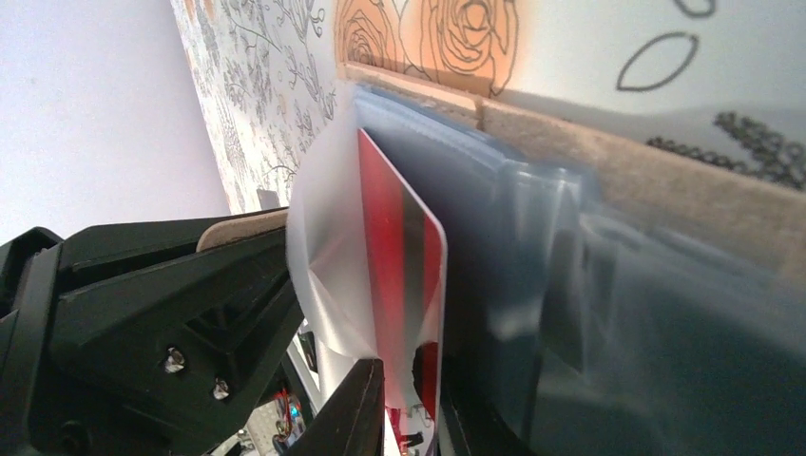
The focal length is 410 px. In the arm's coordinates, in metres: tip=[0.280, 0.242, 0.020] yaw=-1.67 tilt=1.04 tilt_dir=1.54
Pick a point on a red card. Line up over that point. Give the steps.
Red card: at (407, 247)
Spot straight below the gripper: (415, 375)
Offset right in the picture ≈ -0.008 m
Offset up in the picture ≈ 0.030 m
Picture right, in the arm's axes = (cos(yaw), sin(yaw)) = (cos(-1.67), sin(-1.67)) = (-0.099, -0.995)
Picture up, in the arm's axes = (-sin(yaw), cos(yaw)) = (0.995, -0.099)
Move = offset right × picture right + offset up × picture up = -0.008 × (-0.099, -0.995) + 0.030 × (0.995, -0.099) = (0.031, 0.005) m
New position = tip + move = (0.280, 0.242) + (0.031, 0.005) = (0.311, 0.247) m
Length of the move = √(0.031² + 0.005²) = 0.031 m
Lined up before the move (within 0.02 m)? 0.031 ≥ 0.02, so no
